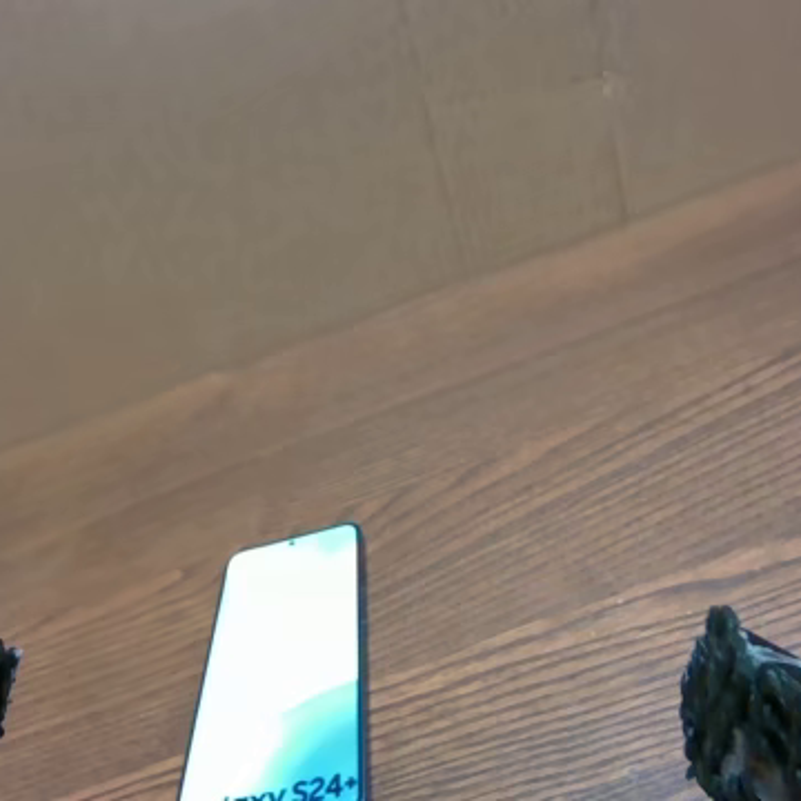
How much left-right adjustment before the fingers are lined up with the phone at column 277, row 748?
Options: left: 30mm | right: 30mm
left: 30mm
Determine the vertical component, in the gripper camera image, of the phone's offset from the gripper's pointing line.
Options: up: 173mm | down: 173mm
down: 173mm
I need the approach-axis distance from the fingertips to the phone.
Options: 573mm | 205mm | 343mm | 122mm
122mm
